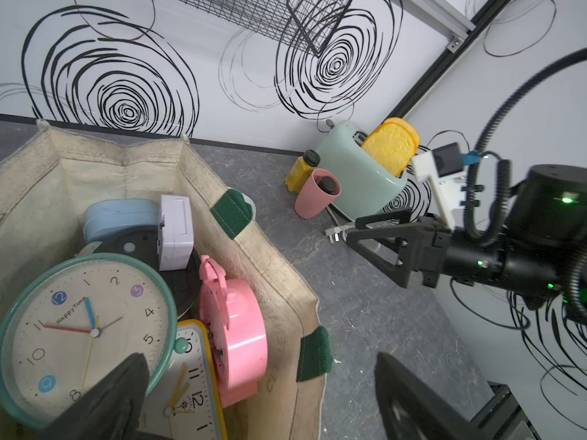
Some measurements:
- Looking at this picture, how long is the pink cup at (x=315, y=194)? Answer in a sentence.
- It's about 12.1 centimeters long.
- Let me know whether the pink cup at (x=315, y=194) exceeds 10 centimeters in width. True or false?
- false
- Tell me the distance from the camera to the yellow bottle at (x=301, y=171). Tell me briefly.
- Looks like 60.8 centimeters.
